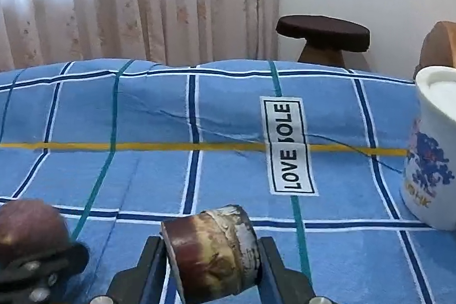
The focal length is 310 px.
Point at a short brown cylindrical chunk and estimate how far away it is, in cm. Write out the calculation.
Location: (213, 254)
Endpoints: (170, 265), (257, 243)
Size in pixels = sqrt((257 - 170)**2 + (265 - 243)**2) = 90 px
Real size ~ 3.1 cm
Distance = focal length * real size / size in pixels = 310 * 3.1 / 90 = 10.7 cm
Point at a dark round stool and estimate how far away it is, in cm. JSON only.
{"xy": [322, 34], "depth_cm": 160.6}
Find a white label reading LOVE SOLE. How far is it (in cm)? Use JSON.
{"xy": [292, 147], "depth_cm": 24.9}
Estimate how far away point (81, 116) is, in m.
0.29
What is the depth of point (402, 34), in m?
1.74
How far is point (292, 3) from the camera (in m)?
2.08
